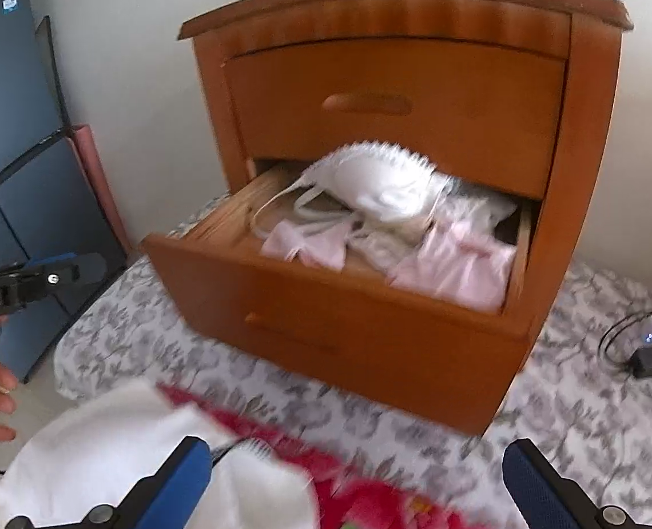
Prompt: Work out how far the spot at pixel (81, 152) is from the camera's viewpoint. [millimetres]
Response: 1318 millimetres

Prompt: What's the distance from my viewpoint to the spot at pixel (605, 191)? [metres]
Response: 0.526 metres

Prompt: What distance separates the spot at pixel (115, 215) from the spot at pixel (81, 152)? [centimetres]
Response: 41.6 centimetres

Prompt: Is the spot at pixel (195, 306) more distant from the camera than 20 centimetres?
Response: yes

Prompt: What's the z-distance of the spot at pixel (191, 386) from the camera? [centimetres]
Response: 51.2 centimetres

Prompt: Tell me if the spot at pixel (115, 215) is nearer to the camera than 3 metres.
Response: yes

